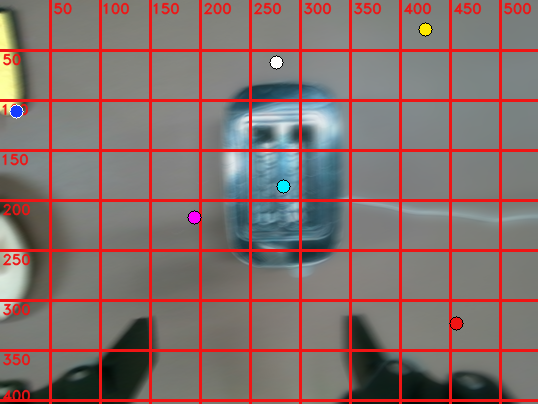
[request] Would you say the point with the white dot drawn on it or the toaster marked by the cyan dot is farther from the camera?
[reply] The point with the white dot drawn on it.
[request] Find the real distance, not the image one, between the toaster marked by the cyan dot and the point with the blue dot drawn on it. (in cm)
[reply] 53 centimeters.
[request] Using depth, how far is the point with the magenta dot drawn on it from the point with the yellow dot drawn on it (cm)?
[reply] 55 centimeters.
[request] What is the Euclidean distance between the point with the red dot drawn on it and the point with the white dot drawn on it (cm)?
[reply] 62 centimeters.
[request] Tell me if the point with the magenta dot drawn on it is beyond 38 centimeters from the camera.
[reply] Yes.
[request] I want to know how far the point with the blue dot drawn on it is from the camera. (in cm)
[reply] 59 centimeters.
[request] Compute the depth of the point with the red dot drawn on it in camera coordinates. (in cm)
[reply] 65 centimeters.
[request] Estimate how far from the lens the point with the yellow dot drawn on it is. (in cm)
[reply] 58 centimeters.
